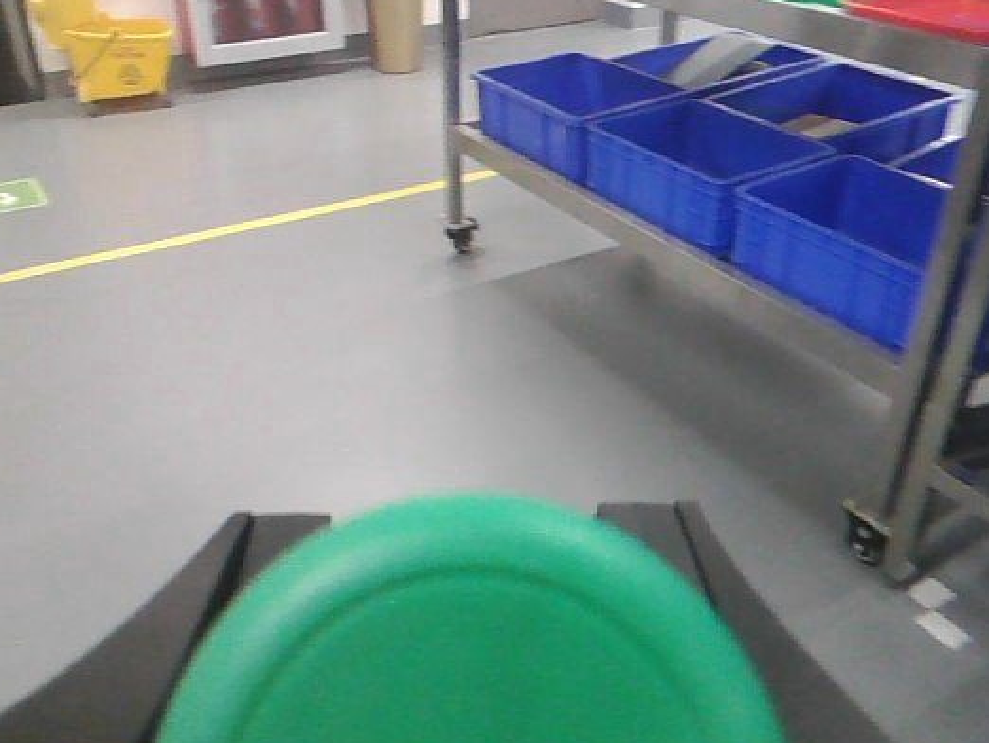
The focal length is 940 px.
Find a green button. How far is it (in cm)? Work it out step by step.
Location: (470, 679)
Endpoints: (192, 661), (747, 661)
Size in pixels = 747 - 192 = 555 px
Physical size ≈ 4.5 cm
Depth = focal length * physical size / size in pixels = 940 * 4.5 / 555 = 7.6 cm
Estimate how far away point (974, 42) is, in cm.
117.9
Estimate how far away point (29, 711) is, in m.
0.08
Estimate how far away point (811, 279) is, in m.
1.58
